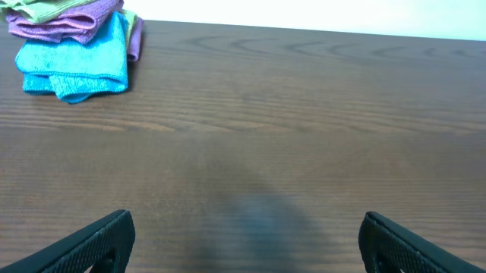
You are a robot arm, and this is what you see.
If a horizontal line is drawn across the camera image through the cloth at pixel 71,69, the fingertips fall below it.
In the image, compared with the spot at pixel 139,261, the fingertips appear higher.
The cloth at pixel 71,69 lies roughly 0.343 meters from the fingertips.
